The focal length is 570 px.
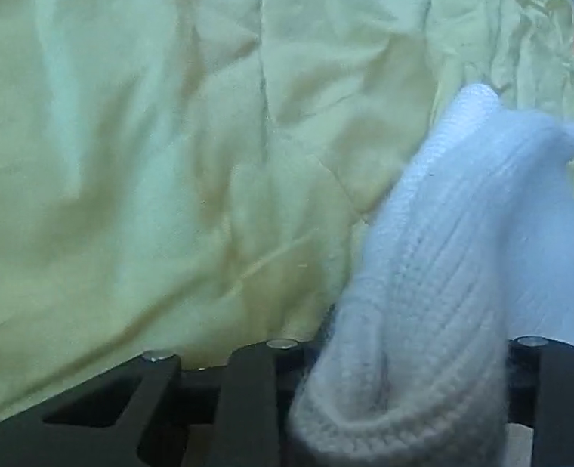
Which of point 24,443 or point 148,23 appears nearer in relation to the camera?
point 24,443

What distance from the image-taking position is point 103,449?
7.1 centimetres

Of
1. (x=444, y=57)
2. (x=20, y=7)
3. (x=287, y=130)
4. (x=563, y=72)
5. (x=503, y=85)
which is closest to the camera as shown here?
(x=20, y=7)

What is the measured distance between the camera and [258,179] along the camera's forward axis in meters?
0.15

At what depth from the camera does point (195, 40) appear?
15.1 cm

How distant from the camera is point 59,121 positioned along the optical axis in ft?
0.39

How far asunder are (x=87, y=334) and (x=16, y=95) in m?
0.05

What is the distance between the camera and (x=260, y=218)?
150mm

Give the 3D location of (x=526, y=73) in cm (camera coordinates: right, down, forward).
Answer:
(14.7, -9.9, 31.8)

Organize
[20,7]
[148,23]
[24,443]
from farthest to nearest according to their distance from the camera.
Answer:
[148,23]
[20,7]
[24,443]

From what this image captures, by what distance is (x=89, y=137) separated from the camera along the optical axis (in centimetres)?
12.3

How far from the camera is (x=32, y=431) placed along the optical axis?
0.241 ft

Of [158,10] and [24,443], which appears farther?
[158,10]

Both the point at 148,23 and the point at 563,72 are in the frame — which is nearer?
the point at 148,23

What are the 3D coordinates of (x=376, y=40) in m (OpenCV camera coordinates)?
(0.033, -0.075, 0.209)

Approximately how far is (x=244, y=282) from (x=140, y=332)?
3.2 centimetres

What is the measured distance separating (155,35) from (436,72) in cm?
13.9

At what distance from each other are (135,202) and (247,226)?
3.2 centimetres

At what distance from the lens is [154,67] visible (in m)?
0.14

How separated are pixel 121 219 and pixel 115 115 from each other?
25 millimetres

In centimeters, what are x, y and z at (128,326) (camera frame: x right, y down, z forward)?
(-3.5, 2.0, 11.8)

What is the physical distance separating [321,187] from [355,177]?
0.056 feet

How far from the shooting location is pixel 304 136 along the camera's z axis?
0.560 ft
